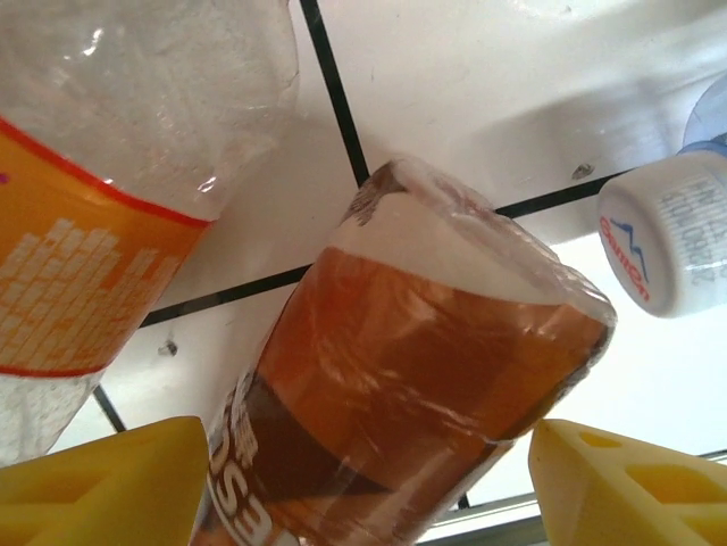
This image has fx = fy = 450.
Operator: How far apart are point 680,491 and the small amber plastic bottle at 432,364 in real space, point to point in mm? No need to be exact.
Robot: Roughly 45 millimeters in a straight line.
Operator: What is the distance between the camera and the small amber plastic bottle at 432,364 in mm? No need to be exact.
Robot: About 66 millimeters from the camera.
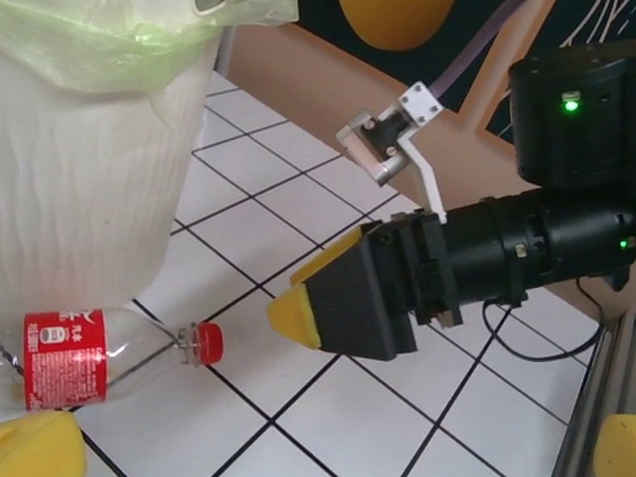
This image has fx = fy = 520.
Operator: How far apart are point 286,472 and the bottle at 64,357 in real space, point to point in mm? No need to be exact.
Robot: Roughly 166 millimeters in a straight line.
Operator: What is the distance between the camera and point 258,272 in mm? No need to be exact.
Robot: About 507 millimeters from the camera.
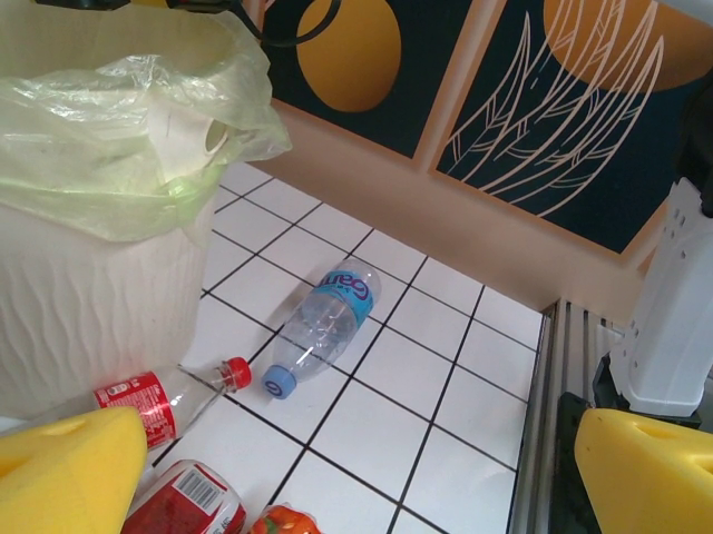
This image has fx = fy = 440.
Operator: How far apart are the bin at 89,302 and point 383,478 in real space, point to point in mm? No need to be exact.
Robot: Roughly 296 millimeters in a straight line.
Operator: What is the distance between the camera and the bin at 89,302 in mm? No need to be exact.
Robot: About 294 millimeters from the camera.
